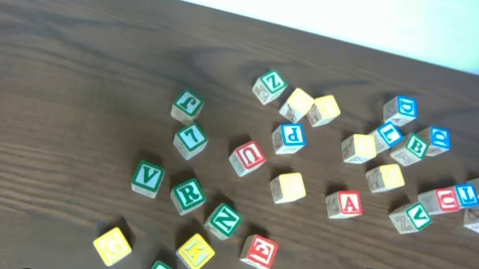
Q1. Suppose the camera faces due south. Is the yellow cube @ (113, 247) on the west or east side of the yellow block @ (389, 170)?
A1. east

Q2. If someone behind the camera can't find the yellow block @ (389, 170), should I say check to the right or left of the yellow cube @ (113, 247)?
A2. right

